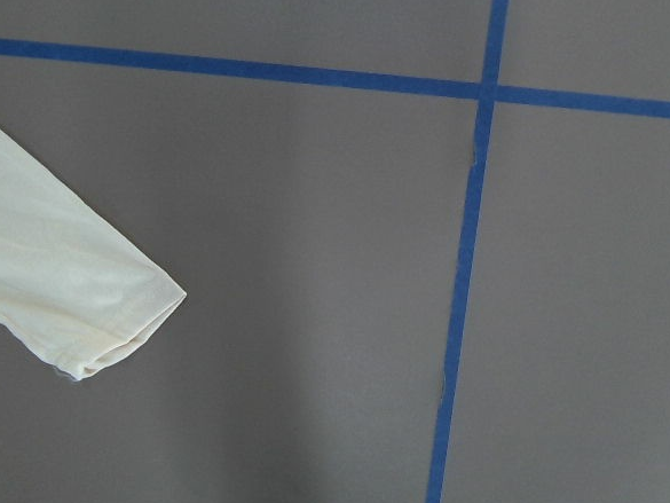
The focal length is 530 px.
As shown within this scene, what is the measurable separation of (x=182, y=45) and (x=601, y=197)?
27.9 cm

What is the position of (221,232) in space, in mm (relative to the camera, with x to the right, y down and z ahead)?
(-73, -13, 343)

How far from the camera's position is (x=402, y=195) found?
338mm

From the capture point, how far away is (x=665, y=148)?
1.085 ft

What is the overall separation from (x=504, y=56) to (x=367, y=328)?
19.1cm

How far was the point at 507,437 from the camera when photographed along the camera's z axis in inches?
14.06

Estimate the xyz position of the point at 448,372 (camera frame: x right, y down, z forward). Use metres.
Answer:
(0.076, 0.081, 0.352)

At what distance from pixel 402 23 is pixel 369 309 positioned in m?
0.180

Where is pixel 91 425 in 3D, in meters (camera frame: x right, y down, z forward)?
(-0.167, 0.120, 0.362)

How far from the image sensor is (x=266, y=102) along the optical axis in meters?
0.332

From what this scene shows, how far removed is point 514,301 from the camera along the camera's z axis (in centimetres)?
34.5

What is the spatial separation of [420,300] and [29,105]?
0.913 ft

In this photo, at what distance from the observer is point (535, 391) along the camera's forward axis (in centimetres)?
35.3

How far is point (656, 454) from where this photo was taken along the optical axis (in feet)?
1.171

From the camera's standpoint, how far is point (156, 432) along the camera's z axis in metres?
0.362

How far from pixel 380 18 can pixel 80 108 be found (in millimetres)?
195

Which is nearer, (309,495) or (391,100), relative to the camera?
(391,100)

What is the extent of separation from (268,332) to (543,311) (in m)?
0.181

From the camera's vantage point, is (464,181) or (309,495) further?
(309,495)

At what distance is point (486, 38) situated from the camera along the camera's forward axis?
1.064ft

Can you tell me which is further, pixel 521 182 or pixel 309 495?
pixel 309 495
